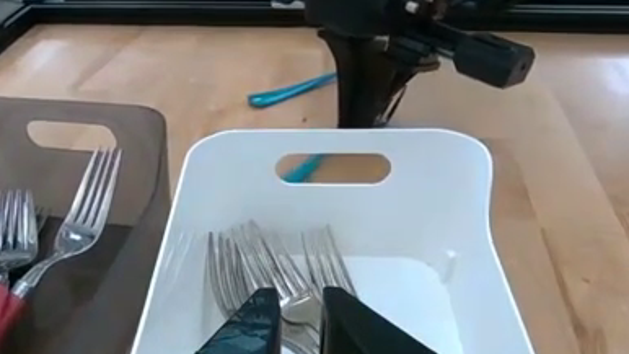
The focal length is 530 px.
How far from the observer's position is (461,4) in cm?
57.0

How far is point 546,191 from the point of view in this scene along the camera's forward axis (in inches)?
14.28

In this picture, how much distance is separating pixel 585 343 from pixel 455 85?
0.263 m

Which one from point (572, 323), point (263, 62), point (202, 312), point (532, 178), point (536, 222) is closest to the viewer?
point (202, 312)

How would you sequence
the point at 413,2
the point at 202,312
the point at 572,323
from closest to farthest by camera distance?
the point at 202,312 < the point at 572,323 < the point at 413,2

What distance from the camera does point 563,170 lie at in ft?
1.256

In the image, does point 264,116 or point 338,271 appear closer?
point 338,271

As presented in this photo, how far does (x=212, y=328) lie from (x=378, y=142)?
0.122m

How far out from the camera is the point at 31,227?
30.0 cm

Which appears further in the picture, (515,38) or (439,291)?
(515,38)

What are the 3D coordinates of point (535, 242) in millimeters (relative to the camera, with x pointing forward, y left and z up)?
(325, -128, -39)

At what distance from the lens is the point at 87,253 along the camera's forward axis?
285 millimetres

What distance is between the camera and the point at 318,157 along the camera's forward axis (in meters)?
0.385

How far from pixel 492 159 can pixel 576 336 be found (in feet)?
0.498

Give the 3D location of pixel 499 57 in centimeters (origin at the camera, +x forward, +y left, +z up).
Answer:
(30.8, -9.8, 6.3)

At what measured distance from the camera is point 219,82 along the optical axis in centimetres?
48.4

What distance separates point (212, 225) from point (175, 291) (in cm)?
5.7

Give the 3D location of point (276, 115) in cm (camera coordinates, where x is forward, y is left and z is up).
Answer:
(44.0, 3.3, 5.0)

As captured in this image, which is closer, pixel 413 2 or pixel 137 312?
pixel 137 312

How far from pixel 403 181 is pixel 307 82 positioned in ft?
0.713

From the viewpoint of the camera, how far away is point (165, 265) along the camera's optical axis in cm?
21.0

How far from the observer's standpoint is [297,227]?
0.296 m

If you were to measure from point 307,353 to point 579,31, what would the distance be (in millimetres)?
468
